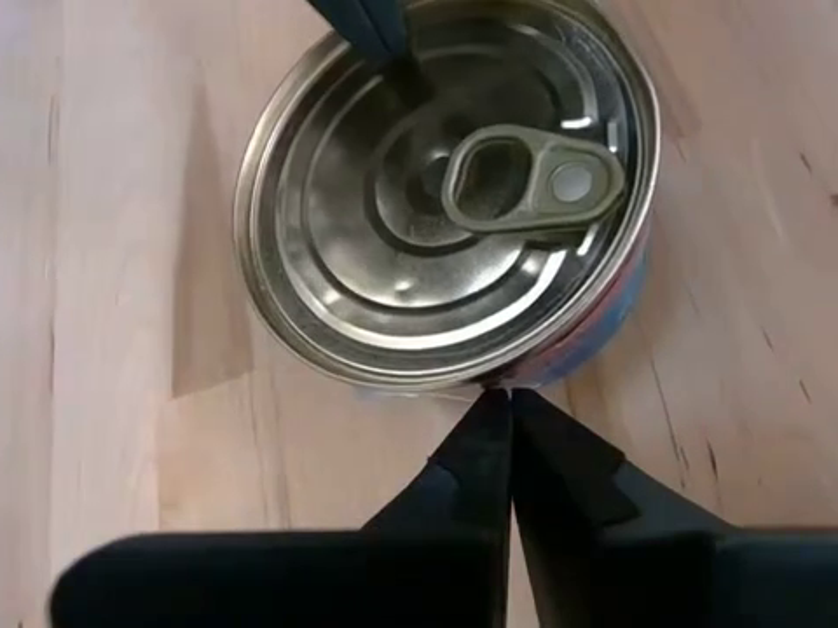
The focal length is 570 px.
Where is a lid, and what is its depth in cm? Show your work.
Location: (409, 299)
Opposite edges: (238, 194), (648, 194)
Size in the image = 648 − 238 = 410 px
Physical size ≈ 8.2 cm
Depth = focal length × physical size ÷ size in the image = 570 × 8.2 ÷ 410 = 11.4 cm
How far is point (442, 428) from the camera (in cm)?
13.8
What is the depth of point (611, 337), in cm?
12.8
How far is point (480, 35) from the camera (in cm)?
11.6
